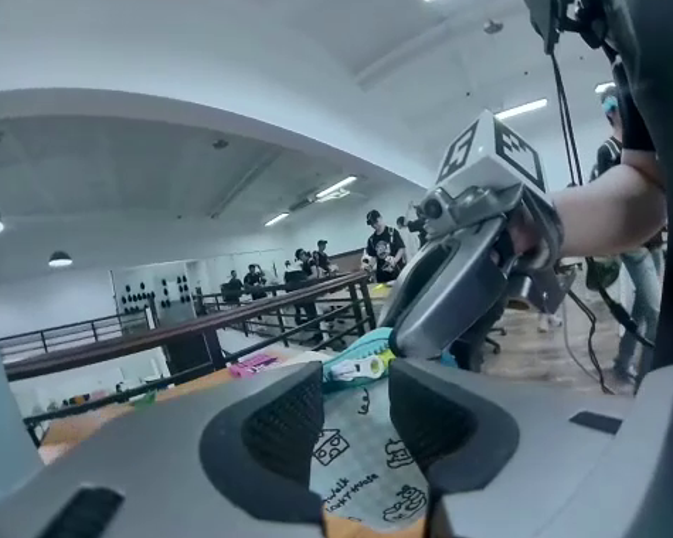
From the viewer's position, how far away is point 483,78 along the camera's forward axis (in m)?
2.149

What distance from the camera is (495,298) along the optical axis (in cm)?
11.2

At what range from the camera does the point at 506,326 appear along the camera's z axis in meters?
2.012

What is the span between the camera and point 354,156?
1991mm

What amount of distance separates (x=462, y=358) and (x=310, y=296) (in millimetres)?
1312

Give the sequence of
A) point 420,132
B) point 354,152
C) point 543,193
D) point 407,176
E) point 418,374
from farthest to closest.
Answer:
point 420,132 > point 407,176 > point 354,152 > point 543,193 > point 418,374

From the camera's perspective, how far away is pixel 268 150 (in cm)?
359.0

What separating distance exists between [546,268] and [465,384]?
0.126 metres

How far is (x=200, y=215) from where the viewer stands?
510.5 centimetres

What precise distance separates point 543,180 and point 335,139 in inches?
79.97

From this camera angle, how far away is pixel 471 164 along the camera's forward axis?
119 mm

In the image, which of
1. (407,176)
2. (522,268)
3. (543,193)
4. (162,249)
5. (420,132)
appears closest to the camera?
(543,193)

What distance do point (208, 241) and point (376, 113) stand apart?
489.6cm

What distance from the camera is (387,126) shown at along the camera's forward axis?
274.3 centimetres

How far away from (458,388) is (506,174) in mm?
129

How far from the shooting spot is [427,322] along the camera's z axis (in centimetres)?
10.6

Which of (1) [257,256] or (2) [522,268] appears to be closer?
(2) [522,268]

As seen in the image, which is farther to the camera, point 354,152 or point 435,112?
point 435,112

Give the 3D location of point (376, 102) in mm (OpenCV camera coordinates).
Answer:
(558, -2465, 2618)

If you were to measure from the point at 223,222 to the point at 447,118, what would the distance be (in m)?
5.853

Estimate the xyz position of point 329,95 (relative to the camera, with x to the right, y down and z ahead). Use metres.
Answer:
(-0.099, -1.805, 1.842)

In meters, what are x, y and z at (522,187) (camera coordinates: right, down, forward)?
(0.117, -0.051, 0.102)
